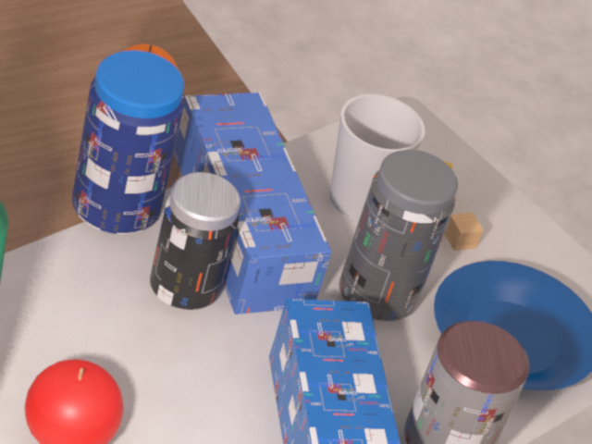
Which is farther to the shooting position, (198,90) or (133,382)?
(198,90)

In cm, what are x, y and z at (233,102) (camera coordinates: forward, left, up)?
(151.8, 5.6, 10.8)

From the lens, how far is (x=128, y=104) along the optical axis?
136.3 centimetres

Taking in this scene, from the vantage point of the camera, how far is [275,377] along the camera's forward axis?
137.3 centimetres

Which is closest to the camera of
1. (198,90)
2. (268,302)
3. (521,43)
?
(268,302)

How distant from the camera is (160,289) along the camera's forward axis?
140.7 cm

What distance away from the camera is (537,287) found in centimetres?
150.9

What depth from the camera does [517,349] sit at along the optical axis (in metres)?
1.311

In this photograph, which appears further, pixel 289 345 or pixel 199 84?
pixel 199 84

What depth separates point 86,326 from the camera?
54.40 inches

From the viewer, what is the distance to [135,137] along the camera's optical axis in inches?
54.38

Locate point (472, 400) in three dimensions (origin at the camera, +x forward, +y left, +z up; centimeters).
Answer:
(128.4, -13.4, -13.6)

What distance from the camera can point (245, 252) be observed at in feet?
4.554

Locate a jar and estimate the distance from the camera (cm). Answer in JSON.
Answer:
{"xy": [128, 141], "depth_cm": 138.5}

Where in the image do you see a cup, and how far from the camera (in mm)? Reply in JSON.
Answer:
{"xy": [363, 158], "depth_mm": 1485}

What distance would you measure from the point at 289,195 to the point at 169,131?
122mm

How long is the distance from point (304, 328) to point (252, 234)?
0.110 m

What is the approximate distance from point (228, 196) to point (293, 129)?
53.08 inches

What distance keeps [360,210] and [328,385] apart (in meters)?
0.280
